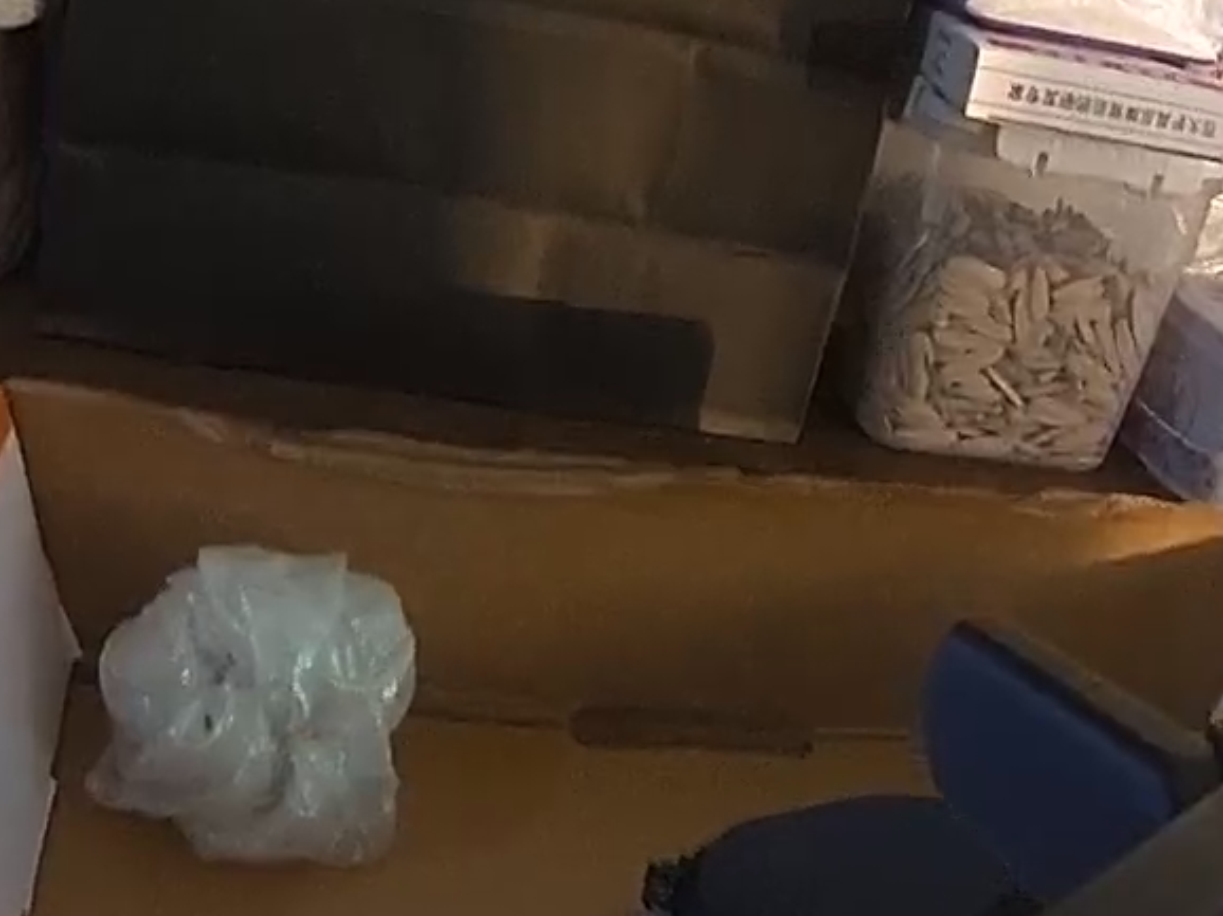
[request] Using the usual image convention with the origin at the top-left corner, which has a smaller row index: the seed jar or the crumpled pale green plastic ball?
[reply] The seed jar
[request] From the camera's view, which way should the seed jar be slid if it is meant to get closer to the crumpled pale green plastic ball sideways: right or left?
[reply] Left
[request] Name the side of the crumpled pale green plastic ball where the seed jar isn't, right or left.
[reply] Left
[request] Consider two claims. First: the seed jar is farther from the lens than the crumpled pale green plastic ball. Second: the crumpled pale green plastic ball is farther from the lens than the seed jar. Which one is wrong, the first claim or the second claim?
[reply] The second claim
